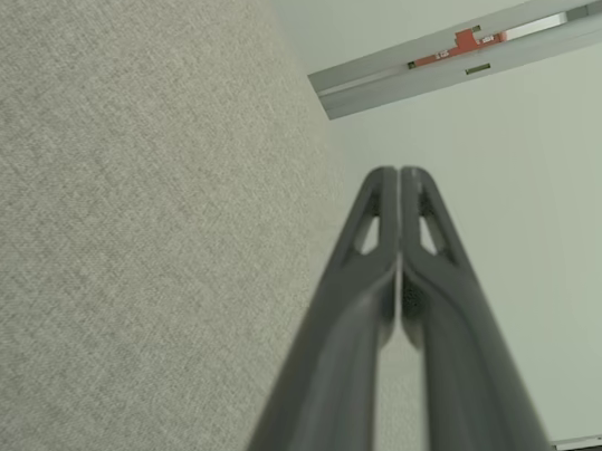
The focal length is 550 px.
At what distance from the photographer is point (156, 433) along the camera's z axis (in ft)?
0.739

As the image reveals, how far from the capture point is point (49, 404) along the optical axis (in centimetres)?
19.1

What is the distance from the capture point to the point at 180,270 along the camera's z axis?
0.250 m

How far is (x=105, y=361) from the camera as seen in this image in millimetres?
211

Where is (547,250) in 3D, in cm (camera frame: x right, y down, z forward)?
(41.5, 4.4, 87.9)

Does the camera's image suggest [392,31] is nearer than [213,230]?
No

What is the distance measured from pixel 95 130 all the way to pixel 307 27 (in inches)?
22.46

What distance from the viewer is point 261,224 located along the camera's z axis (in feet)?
1.033

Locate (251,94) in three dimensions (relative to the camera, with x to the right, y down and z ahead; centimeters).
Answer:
(-3.0, -8.2, 33.9)

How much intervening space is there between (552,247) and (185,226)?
773 millimetres

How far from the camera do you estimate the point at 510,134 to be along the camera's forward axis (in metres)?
0.758

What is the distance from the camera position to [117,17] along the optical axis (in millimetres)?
246

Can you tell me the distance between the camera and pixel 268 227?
0.321 meters

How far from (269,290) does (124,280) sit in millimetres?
99

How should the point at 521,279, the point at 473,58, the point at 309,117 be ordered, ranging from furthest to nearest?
the point at 521,279 > the point at 473,58 > the point at 309,117

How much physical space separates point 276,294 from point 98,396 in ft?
0.402

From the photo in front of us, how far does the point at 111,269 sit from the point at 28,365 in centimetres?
4.4

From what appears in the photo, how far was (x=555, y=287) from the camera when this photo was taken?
926 millimetres

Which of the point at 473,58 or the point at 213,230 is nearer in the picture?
the point at 213,230

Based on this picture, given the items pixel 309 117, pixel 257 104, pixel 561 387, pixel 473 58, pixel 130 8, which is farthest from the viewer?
pixel 561 387

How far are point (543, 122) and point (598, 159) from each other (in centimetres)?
10.8

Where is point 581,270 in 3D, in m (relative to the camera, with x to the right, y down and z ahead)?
(0.479, 0.080, 0.889)

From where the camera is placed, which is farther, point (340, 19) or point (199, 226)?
point (340, 19)
